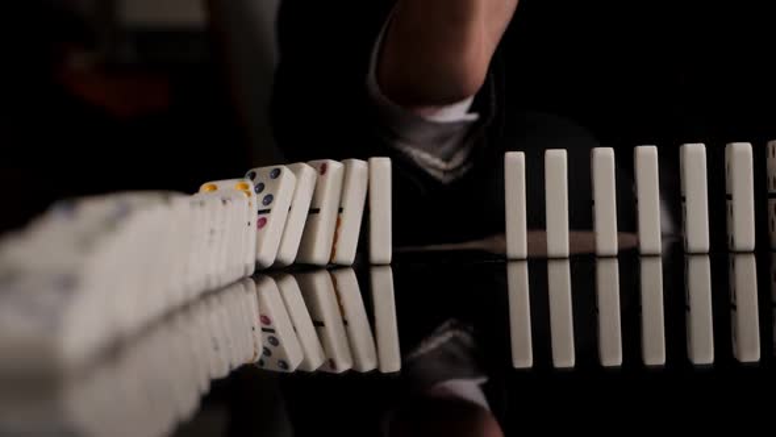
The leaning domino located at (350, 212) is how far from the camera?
57.8 centimetres

